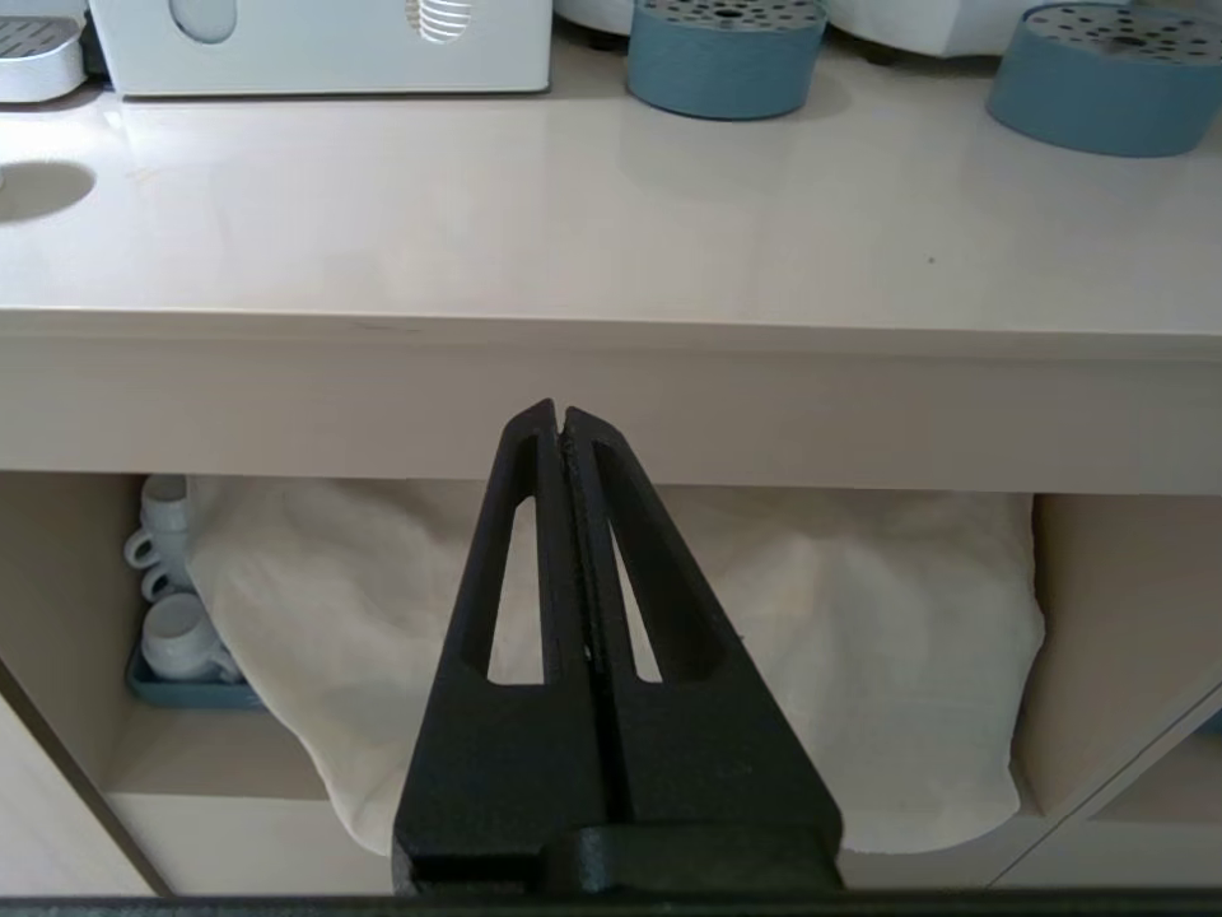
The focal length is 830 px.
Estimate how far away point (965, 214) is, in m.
0.419
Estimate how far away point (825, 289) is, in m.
0.365
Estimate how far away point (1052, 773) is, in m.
0.678
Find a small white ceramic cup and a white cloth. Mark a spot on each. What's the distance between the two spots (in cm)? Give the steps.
Small white ceramic cup: pixel (185, 651), depth ≈ 71.9 cm
White cloth: pixel (870, 581), depth ≈ 63.0 cm
Gap across the image ≈ 55.8 cm
Depth gap = 71.9 − 63.0 = 8.9 cm
Total distance = √(gap across the image² + depth gap²) = √(55.8² + 8.9²) = 56.5 cm
